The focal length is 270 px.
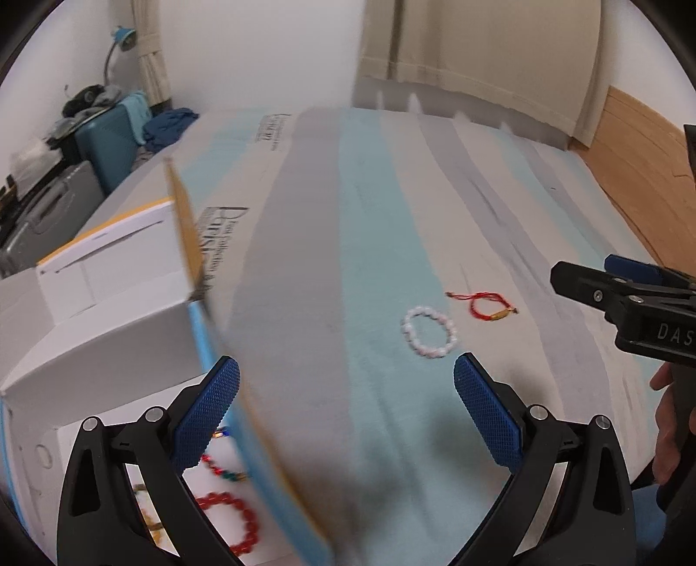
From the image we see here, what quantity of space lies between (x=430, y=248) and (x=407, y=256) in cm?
5.2

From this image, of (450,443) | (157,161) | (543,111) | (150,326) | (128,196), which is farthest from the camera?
(543,111)

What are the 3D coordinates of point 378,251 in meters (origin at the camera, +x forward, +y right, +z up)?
(0.420, 0.051, 0.055)

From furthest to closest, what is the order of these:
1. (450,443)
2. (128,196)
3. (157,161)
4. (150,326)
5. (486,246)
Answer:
(157,161) > (128,196) > (486,246) > (450,443) > (150,326)

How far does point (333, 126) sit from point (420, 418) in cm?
87.6

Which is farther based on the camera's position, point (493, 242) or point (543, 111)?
point (543, 111)

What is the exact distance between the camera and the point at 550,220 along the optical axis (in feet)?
1.841

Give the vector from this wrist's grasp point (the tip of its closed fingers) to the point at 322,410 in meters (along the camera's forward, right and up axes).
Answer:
(0.123, -0.024, -0.093)

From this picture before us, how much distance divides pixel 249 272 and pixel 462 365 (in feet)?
1.096

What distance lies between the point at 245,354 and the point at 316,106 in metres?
1.039

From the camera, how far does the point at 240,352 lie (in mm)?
288

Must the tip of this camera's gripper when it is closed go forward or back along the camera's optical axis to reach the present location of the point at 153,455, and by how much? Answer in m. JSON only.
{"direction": "back", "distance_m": 0.085}

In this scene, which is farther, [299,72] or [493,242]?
[299,72]

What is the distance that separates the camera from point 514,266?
42.3 cm

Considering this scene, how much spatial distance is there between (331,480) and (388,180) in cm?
59.0

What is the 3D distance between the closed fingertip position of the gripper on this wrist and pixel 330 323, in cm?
19.6

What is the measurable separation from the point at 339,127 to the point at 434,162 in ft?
1.132

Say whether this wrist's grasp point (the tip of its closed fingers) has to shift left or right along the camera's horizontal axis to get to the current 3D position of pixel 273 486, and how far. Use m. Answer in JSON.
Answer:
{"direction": "left", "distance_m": 0.045}

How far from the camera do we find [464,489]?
7.81 inches

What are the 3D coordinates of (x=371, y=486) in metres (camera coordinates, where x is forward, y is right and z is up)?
(0.204, 0.025, -0.194)

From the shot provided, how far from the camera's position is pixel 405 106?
938mm

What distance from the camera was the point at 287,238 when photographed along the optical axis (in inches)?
16.87

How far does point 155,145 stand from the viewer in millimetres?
724

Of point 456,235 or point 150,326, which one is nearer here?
point 150,326

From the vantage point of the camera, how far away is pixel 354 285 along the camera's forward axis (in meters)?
0.369

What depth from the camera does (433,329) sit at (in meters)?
0.324

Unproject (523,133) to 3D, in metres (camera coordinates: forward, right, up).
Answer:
(0.961, 0.891, 0.763)
